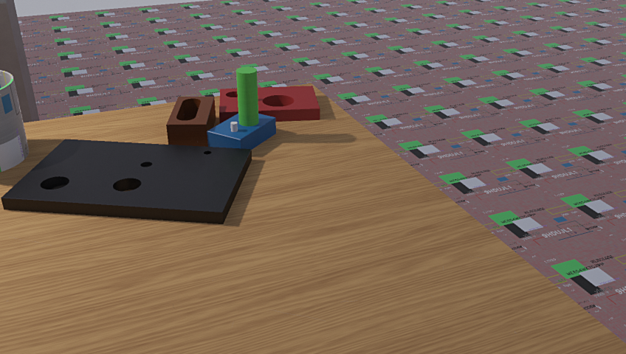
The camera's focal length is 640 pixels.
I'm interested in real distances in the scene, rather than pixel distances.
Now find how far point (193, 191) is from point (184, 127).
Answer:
12.4 centimeters
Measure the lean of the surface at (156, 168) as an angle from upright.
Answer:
90 degrees
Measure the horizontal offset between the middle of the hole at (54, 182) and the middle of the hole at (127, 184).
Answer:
6.9 centimeters
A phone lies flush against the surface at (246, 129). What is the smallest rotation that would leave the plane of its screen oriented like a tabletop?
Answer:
2 degrees
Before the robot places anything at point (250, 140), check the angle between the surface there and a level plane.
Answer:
90 degrees
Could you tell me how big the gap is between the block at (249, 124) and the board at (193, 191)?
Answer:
0.6 centimeters
